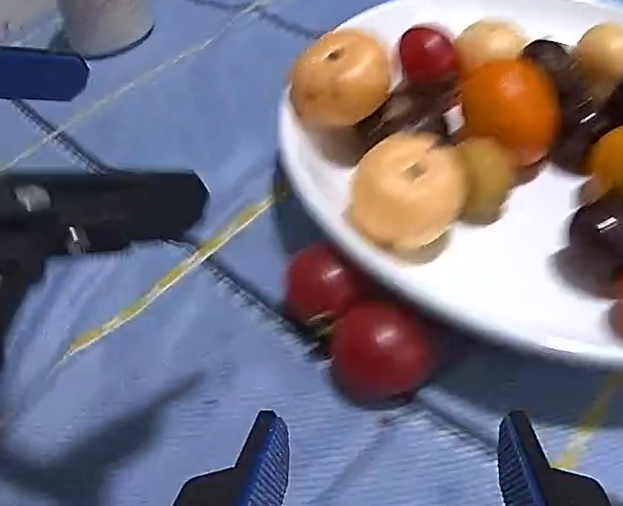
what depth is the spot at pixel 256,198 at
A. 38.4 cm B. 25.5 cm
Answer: B.
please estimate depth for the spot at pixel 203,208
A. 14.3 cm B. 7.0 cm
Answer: A.
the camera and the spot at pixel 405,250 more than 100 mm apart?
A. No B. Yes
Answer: B.
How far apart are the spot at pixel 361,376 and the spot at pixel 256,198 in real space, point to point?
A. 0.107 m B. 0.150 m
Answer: A.
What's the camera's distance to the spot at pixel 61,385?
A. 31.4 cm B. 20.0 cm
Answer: B.
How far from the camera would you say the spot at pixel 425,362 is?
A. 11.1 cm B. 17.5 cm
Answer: B.
